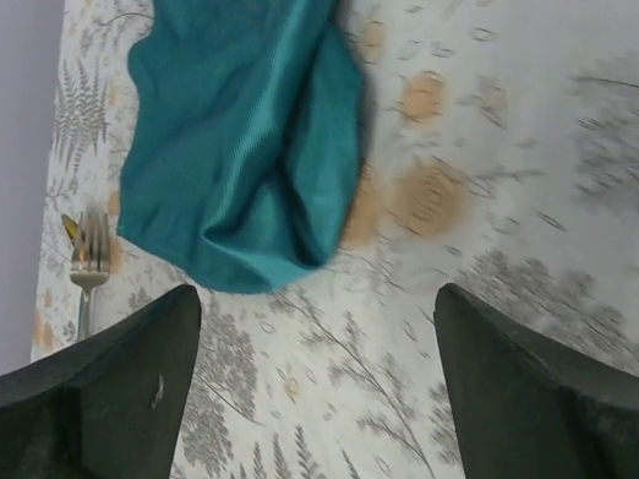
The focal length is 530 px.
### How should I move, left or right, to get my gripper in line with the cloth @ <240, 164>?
left

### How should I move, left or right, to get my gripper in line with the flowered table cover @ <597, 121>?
right

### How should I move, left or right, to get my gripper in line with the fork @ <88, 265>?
left

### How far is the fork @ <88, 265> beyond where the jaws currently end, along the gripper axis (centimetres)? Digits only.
15.5

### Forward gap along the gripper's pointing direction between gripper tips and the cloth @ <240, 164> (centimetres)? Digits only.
8.2

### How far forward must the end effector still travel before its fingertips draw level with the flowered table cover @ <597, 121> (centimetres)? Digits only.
4.5

